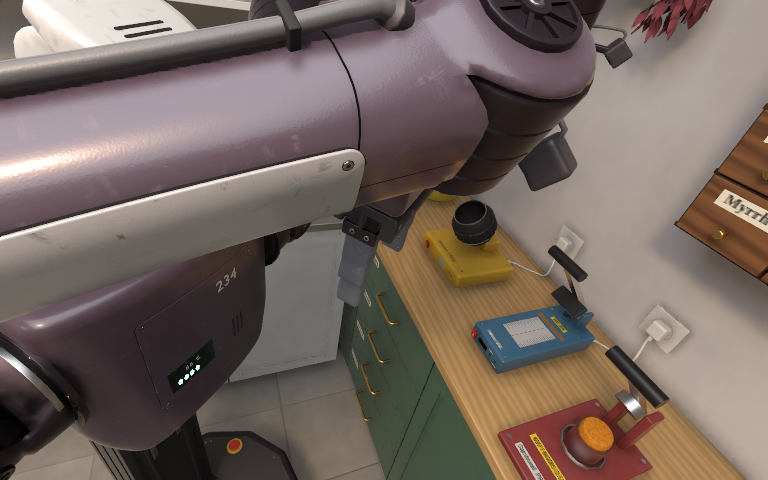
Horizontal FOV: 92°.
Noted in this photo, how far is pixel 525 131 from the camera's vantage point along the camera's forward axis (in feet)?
0.46

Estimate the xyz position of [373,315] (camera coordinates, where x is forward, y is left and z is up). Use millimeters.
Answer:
(1306, 37, -263)

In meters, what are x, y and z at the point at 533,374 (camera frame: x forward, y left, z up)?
(0.876, -0.349, -0.314)

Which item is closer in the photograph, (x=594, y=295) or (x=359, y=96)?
(x=359, y=96)

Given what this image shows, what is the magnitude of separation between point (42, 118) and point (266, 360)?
1.62 meters

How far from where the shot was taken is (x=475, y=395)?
2.650 feet

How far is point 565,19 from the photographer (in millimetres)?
131

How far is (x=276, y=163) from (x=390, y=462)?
1.42 m

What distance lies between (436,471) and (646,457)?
0.47 metres

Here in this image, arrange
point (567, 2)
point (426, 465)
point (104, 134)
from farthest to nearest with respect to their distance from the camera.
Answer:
point (426, 465) → point (567, 2) → point (104, 134)

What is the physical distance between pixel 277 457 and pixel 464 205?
1.00 meters

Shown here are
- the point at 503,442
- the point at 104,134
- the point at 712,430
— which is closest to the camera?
the point at 104,134

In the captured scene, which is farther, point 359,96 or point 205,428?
point 205,428

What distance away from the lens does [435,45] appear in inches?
4.75

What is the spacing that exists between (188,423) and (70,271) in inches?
38.06

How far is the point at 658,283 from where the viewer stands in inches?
34.78

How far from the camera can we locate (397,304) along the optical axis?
1099mm

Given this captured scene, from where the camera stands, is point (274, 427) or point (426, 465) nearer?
point (426, 465)

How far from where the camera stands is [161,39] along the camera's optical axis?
9.8 cm

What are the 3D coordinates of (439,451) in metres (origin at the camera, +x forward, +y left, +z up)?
(0.942, -0.139, -0.531)

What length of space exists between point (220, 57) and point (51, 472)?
1.84m

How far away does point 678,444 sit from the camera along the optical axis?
0.79m

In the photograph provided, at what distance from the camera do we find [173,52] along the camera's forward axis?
3.91 inches
